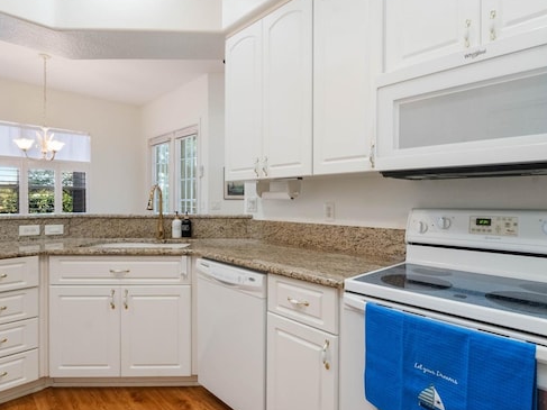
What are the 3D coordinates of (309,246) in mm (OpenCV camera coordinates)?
(236, 268, 2182)

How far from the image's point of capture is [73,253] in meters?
2.10

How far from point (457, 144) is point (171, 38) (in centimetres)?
205

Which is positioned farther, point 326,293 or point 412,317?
point 326,293

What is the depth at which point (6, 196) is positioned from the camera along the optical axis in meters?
4.90

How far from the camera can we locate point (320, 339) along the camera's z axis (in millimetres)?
1371

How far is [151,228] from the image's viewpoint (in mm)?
2718

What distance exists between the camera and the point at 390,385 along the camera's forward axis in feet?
3.62

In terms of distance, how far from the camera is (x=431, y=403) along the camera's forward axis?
100cm

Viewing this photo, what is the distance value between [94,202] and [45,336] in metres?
3.84

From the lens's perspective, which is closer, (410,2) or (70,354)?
(410,2)

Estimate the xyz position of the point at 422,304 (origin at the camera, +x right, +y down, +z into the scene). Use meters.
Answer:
(0.47, 0.32, 1.05)

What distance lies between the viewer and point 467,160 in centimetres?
118

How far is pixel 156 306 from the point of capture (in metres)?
2.09

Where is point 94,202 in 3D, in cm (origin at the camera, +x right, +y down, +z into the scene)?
(-287, -4, 559)

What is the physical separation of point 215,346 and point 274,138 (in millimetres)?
1230

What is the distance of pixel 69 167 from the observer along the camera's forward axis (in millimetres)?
5414

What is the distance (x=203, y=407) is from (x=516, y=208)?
76.0 inches

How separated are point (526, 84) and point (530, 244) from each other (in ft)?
1.95

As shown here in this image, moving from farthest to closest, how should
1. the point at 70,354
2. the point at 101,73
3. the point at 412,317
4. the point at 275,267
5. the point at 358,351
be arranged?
the point at 101,73, the point at 70,354, the point at 275,267, the point at 358,351, the point at 412,317

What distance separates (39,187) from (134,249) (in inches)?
163

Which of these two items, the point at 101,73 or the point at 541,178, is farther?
the point at 101,73

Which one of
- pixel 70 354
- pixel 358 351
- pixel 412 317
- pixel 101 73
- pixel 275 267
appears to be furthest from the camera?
pixel 101 73
